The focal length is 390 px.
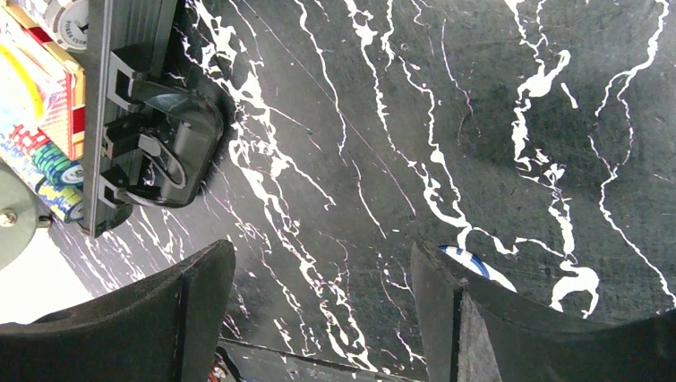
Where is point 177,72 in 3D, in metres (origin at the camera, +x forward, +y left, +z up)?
(0.272, 0.112, 0.082)

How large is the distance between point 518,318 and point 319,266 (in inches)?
8.95

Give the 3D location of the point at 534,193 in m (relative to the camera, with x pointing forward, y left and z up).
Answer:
(0.178, -0.091, -0.001)

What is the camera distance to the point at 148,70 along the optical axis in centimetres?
22.5

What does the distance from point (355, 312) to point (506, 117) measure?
0.186m

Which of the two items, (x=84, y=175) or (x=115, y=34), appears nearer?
(x=115, y=34)

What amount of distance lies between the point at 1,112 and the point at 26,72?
107 millimetres

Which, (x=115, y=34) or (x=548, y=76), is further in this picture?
(x=115, y=34)

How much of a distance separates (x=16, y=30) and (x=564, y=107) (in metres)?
0.306

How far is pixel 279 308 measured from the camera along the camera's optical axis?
35.1 centimetres

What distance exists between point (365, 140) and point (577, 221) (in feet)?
0.361

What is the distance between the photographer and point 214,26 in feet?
0.771

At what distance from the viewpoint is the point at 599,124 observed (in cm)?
15.2

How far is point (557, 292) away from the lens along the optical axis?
194mm

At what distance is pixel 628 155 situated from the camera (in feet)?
0.496

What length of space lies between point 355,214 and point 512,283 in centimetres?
9.8

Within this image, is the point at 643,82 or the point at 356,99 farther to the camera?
the point at 356,99

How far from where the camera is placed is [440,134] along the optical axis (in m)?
0.190

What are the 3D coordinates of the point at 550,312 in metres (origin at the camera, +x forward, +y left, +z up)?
(0.077, -0.043, -0.025)

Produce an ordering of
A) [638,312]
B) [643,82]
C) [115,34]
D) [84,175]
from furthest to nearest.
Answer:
1. [84,175]
2. [115,34]
3. [638,312]
4. [643,82]

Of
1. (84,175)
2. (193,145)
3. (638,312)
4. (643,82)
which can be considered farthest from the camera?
(84,175)

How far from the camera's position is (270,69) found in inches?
8.96

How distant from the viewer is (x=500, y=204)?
19.0cm
